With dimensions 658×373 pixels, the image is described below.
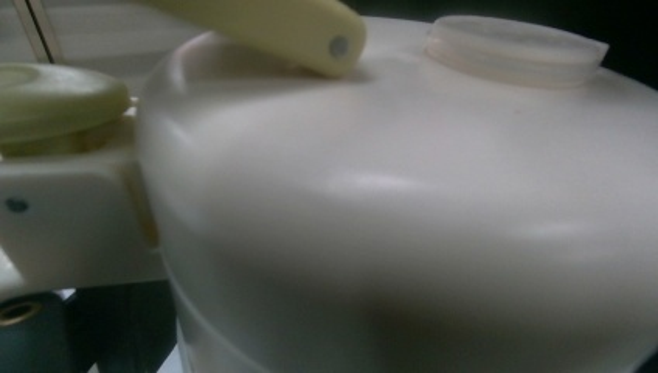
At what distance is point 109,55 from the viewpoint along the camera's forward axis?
3.728ft

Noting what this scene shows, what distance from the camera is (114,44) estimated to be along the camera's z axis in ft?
3.710

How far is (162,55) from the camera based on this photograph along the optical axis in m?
1.238

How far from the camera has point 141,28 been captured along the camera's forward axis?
1161 mm

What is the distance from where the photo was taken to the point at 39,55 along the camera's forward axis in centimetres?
101.9

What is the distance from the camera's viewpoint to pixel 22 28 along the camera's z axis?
971mm

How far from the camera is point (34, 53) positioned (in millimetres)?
1011

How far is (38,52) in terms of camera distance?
39.96 inches
